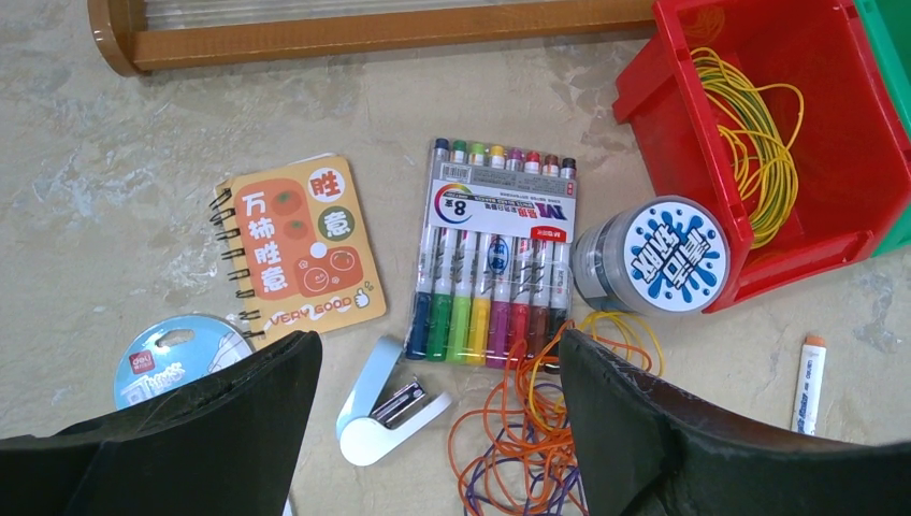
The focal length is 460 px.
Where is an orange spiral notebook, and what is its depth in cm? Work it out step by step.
Location: (289, 219)
Edge pixels: (233, 267), (365, 232)
Size in the image = sqrt((365 - 233)^2 + (267 - 232)^2) = 137 px
Physical size ≈ 8.0 cm
Depth = focal length * physical size / size in the image = 460 * 8.0 / 137 = 26.9 cm
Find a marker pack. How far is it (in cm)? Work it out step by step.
Location: (497, 230)
Edge pixels: (482, 365), (511, 148)
Size in the image = sqrt((511 - 482)^2 + (365 - 148)^2) = 219 px
Physical size ≈ 14.0 cm
Depth = focal length * physical size / size in the image = 460 * 14.0 / 219 = 29.4 cm
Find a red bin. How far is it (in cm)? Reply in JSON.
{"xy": [792, 42], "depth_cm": 29.7}
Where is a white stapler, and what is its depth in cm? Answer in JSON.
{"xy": [371, 430], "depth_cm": 25.6}
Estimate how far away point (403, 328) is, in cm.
29.0
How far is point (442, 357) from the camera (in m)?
0.278
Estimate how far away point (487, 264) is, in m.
0.289
